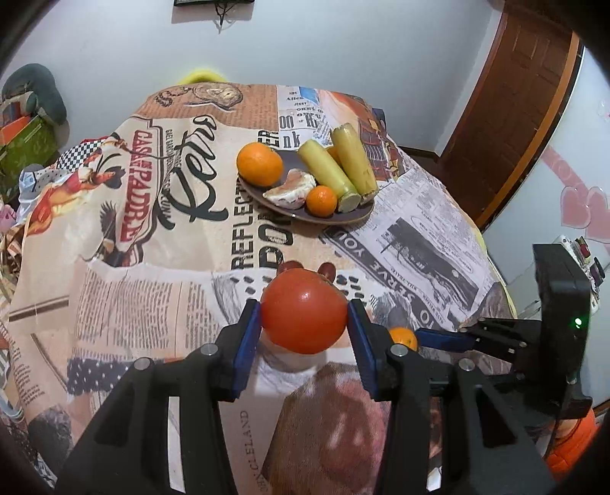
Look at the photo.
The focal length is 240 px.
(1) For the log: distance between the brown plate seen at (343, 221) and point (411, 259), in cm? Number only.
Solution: 10.9
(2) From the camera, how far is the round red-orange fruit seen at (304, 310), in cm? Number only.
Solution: 10.7
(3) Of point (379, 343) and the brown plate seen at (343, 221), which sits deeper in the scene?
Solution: brown plate seen at (343, 221)
